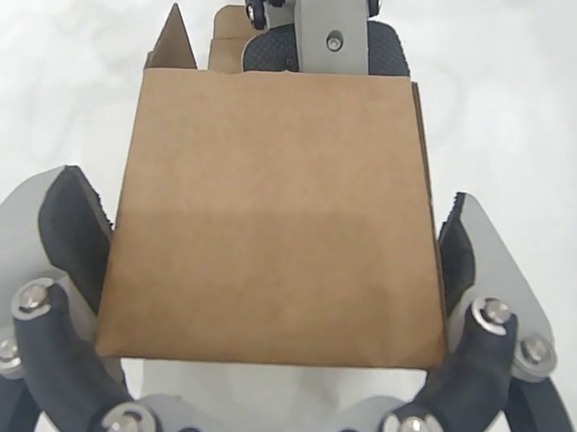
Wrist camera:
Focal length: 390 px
the cardboard @ x=276, y=232 measured width: 81 millimeters
viewer distance to the cardboard @ x=276, y=232: 95 millimeters
